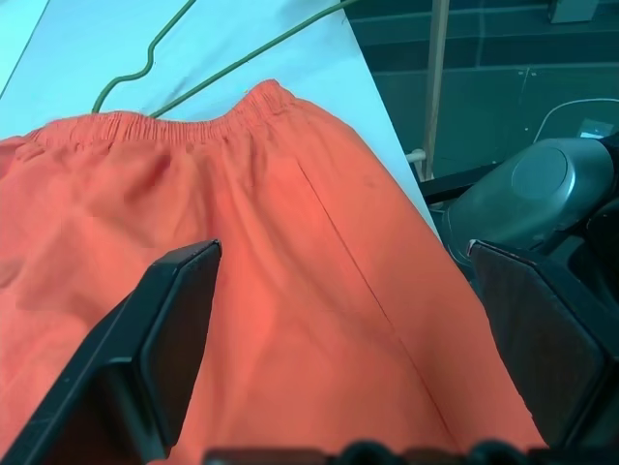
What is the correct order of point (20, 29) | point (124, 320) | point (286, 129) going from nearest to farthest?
point (124, 320) → point (286, 129) → point (20, 29)

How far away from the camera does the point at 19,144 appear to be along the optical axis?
10.68 inches

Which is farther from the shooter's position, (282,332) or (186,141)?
(186,141)

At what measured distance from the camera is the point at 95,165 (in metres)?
0.24

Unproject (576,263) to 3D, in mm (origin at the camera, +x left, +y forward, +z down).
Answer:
(-265, 370, 29)

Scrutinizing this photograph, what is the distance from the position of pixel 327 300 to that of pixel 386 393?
49 mm

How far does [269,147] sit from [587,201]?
0.29 m

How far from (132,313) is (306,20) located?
1.109 feet

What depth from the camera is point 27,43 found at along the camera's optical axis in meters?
0.46

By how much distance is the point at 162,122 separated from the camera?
0.27 metres

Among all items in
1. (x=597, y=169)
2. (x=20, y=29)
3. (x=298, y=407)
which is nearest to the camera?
(x=298, y=407)

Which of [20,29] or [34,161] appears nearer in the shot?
[34,161]

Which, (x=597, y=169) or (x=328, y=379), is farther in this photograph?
(x=597, y=169)

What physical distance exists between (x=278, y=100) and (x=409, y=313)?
0.17 m

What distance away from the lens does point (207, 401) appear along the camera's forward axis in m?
0.16

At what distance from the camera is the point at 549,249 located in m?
0.39

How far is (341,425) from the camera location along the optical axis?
15.0 cm

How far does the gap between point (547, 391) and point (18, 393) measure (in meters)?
0.20

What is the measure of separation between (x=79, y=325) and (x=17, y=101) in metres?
0.33

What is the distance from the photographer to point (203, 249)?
9.3cm

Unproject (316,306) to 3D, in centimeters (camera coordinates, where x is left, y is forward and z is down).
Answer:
(-0.4, 18.1, 3.4)

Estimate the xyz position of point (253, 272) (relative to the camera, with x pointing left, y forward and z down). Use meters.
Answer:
(0.027, 0.193, 0.020)

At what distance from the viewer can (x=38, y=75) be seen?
1.333 feet
